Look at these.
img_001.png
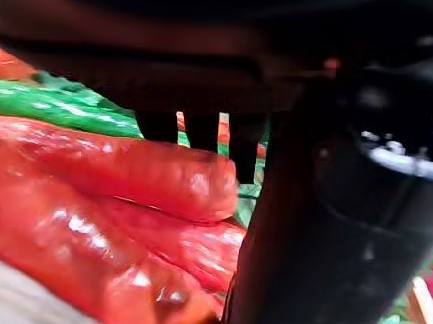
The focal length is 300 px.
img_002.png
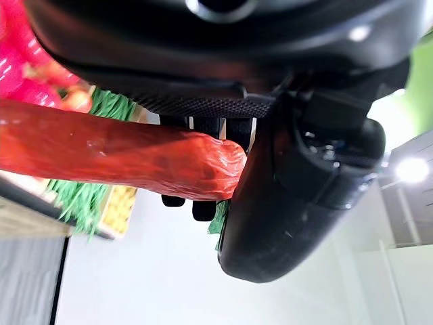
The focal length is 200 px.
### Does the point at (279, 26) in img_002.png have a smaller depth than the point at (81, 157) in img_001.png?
yes

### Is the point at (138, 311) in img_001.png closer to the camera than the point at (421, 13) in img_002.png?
no

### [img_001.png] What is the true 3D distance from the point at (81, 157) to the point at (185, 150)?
4.6 centimetres

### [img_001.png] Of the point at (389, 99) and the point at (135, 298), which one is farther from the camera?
the point at (135, 298)

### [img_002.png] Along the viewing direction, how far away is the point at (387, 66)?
4.7 centimetres

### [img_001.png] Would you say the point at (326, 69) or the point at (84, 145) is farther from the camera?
the point at (84, 145)

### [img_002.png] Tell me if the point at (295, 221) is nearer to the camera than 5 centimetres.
no

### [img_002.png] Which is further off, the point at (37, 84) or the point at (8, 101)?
the point at (37, 84)

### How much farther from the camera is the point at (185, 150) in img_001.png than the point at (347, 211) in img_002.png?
7.3 centimetres

